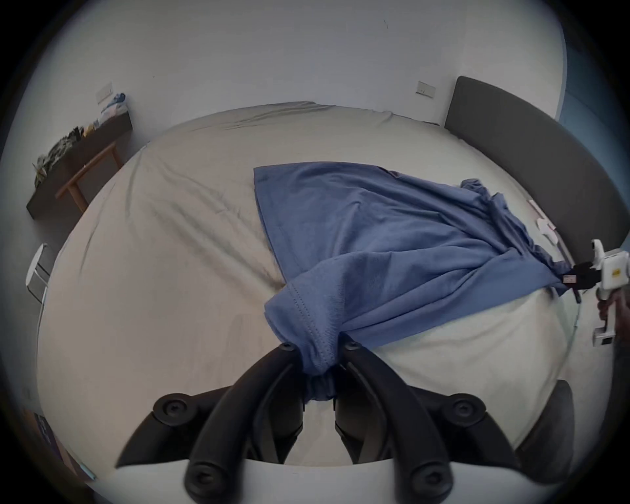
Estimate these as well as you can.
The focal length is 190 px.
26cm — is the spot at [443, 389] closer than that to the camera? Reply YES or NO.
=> YES
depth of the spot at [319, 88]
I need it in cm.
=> The depth is 82.9cm.
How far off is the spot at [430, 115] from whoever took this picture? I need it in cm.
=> Roughly 99.4cm from the viewpoint.
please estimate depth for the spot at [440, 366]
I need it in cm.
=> I'd estimate 14.2cm.
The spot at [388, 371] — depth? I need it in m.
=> About 0.063m from the camera.
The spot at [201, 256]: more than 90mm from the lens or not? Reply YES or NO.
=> YES
